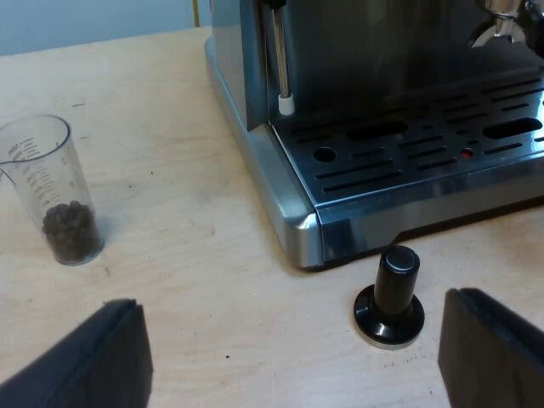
Seen from the camera, the espresso machine at (x=280, y=204) lies at a depth of 38.7 cm.
distance from the spot at pixel (x=201, y=360) to the espresso machine at (x=280, y=204) is roughly 12.5 cm
The additional distance from the camera to the spot at pixel (x=201, y=360), beyond the spot at pixel (x=501, y=310), is 25.5 cm.
Relative to the camera, the spot at pixel (x=241, y=248) sits at a depth of 42.5 cm.
From the look of it, the spot at pixel (x=64, y=201) is 36.6 cm from the camera.
The camera is separated from the spot at pixel (x=15, y=134) by 36.4 cm.
The camera is separated from the spot at pixel (x=461, y=162) by 41.2 cm.
